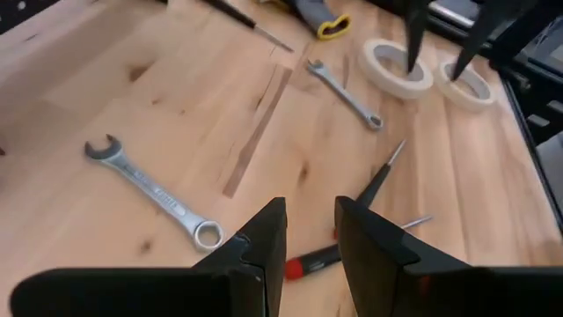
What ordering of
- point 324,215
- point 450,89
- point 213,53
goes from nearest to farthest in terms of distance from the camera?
point 324,215, point 213,53, point 450,89

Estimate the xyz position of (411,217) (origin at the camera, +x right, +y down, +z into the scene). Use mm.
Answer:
(123, 54, 274)

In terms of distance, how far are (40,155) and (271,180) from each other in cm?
17.3

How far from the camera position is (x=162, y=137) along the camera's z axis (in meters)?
0.242

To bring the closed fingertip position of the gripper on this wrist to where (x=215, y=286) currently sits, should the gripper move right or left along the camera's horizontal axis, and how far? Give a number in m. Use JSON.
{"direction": "left", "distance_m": 0.019}

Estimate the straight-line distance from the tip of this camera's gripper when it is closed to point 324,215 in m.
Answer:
0.141

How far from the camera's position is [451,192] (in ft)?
1.026

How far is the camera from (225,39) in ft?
1.147

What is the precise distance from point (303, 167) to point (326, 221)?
0.055 m

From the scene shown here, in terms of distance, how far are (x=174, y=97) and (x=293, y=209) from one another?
0.507 feet

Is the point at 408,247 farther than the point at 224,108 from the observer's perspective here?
No

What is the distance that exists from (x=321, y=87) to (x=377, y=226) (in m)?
0.295

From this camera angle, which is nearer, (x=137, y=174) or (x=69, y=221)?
(x=69, y=221)

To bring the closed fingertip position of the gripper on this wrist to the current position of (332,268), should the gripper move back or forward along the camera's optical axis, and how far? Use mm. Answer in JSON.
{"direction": "forward", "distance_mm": 111}

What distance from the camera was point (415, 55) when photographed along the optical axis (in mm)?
220

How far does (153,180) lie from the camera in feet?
0.715

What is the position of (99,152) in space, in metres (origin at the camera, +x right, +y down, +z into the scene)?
(-0.140, -0.007, 0.215)

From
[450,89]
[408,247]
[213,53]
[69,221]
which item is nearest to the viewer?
[408,247]

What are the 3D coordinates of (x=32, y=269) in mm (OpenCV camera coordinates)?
(-147, 63, 165)

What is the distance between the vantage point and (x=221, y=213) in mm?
219

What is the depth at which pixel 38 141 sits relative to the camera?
0.683 feet

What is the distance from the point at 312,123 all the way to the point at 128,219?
196 mm

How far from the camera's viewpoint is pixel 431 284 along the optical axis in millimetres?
47

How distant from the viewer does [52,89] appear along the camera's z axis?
0.236 m

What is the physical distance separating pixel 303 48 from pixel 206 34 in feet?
0.422

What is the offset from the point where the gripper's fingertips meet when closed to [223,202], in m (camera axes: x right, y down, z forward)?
(-0.057, 0.013, 0.115)
